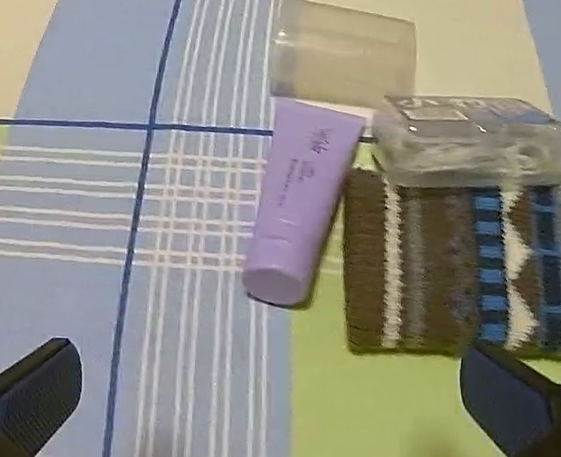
Distance of the checked tablecloth at column 135, row 58 relative to the spot at pixel column 162, row 200 in inches?
=> I get 3.7 inches.
Give me the range from the camera to the checked tablecloth at column 135, row 58. Use inches.
=> It's about 13.3 inches away.
Camera-wise, the spot at pixel column 536, row 34 or the spot at pixel column 164, row 228, which is closer?
=> The spot at pixel column 164, row 228, by the look of it.
the depth at the spot at pixel column 162, row 200 in inches?
=> The depth is 11.7 inches.
Tell me how far it is between the spot at pixel column 164, row 228 and the spot at pixel column 534, row 203. Use inches.
=> They're about 6.8 inches apart.
Give me the range from the camera to the spot at pixel column 33, row 177. Use inches.
=> I'd estimate 11.8 inches.
depth from camera for the spot at pixel column 131, row 89
Use inches.
=> Somewhere near 12.9 inches.
